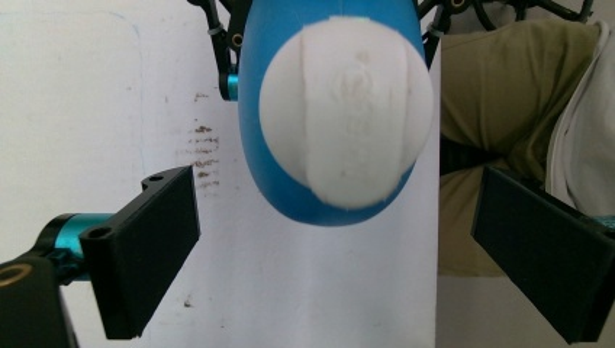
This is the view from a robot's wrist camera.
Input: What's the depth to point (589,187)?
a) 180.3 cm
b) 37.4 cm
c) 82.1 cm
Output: b) 37.4 cm
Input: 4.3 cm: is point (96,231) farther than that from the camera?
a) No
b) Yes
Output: b) Yes
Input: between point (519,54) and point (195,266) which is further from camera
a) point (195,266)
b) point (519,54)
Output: b) point (519,54)
